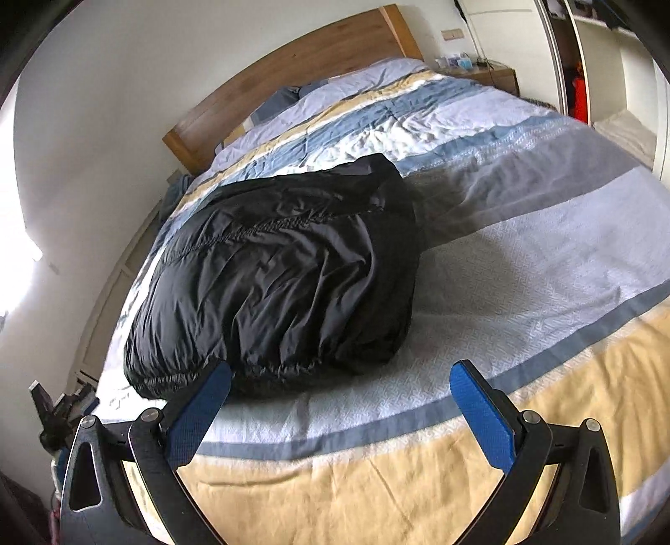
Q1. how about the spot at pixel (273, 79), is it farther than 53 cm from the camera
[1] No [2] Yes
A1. 2

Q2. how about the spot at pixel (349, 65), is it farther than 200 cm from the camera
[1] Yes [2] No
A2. 2

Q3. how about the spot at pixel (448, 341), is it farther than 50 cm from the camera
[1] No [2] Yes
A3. 1

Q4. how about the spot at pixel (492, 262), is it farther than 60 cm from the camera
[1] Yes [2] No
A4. 2

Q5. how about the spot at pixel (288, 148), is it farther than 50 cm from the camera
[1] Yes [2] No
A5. 1

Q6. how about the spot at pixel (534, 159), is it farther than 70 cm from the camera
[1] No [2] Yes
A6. 1

